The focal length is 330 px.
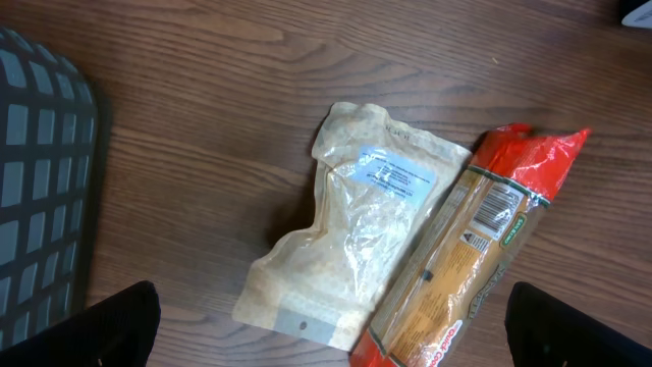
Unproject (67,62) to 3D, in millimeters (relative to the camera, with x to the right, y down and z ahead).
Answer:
(-207, -97, 261)

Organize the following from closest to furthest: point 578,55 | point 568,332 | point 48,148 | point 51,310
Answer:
point 568,332 → point 48,148 → point 51,310 → point 578,55

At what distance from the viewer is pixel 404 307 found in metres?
0.292

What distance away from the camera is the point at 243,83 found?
309mm

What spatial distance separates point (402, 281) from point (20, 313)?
0.295 metres

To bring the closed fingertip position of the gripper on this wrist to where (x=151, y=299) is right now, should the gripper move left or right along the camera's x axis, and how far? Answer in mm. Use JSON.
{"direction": "left", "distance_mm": 49}

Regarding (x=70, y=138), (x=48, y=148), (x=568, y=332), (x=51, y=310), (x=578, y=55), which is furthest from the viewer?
(x=578, y=55)

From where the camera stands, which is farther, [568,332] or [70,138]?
[70,138]

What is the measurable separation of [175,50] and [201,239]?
180 mm

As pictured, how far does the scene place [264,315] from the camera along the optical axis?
11.55 inches

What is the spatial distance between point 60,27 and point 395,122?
321mm

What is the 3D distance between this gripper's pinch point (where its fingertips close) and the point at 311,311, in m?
0.223

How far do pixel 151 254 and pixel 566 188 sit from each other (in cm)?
42.0

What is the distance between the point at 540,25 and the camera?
309mm

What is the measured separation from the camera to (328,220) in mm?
284

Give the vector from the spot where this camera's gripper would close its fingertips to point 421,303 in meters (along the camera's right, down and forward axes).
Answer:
(0.080, 0.067, 0.185)

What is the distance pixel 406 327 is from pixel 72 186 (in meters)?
0.293

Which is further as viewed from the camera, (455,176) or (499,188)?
(455,176)

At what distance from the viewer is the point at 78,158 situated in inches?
10.03

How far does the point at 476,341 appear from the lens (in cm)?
34.5

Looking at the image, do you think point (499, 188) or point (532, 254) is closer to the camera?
point (499, 188)

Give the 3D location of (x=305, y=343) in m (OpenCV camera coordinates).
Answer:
(-0.024, 0.163, 0.340)

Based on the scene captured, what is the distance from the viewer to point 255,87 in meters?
0.310

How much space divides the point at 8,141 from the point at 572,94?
44.0 cm

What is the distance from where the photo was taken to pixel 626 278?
34.1cm

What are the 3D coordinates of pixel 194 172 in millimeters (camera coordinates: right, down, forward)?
(-129, -12, 318)

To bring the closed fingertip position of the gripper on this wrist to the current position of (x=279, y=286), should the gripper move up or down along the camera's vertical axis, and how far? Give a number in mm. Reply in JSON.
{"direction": "down", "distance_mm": 55}
